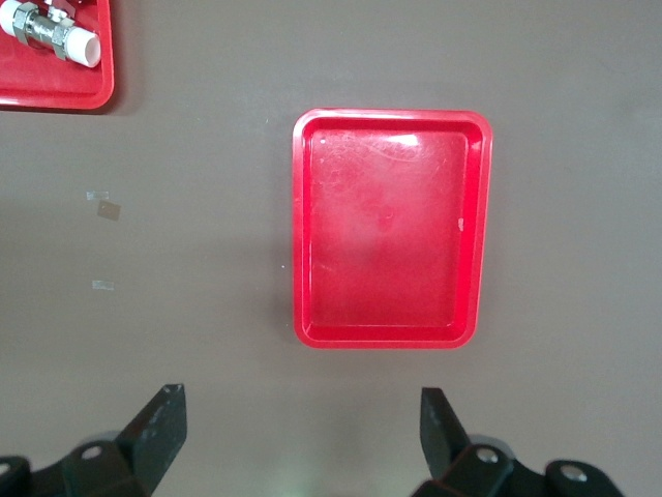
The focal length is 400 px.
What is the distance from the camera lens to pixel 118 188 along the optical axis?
1.835 ft

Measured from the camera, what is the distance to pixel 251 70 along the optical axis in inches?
20.90

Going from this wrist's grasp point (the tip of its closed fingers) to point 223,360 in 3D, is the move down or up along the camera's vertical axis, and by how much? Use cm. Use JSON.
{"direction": "down", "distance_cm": 11.0}

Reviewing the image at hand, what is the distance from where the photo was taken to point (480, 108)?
1.784 ft

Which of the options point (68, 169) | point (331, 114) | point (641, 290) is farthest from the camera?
point (641, 290)

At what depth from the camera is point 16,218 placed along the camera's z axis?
56.6cm

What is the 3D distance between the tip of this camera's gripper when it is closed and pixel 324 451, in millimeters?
552

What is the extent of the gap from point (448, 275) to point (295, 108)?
323 mm

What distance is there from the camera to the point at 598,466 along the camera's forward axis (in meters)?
0.658

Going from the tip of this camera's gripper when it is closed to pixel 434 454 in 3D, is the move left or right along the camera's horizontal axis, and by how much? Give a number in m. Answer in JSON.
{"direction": "right", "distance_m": 0.043}

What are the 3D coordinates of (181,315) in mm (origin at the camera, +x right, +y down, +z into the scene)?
(-228, 97, 598)

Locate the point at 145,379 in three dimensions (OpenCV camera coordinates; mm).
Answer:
(-292, 201, 617)

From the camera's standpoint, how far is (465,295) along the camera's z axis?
57.7 cm

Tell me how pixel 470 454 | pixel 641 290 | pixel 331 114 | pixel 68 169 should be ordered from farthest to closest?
pixel 641 290 > pixel 68 169 > pixel 331 114 > pixel 470 454

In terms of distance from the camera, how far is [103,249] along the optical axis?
1.891 ft

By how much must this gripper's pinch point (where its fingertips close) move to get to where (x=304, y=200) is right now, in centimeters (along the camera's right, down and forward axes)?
(-2.8, -12.7, 37.8)

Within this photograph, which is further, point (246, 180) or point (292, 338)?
point (292, 338)

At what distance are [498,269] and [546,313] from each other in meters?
0.106

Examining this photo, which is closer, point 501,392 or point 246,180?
point 246,180

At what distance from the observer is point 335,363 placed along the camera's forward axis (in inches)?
24.25

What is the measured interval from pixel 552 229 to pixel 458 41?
29.4cm

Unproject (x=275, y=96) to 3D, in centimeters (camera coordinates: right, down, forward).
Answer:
(-7.8, -20.6, 53.8)

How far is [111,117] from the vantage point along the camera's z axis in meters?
0.540

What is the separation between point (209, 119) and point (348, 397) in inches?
18.06

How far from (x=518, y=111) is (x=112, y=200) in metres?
0.580

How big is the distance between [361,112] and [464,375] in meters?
0.423

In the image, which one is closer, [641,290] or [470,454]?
[470,454]
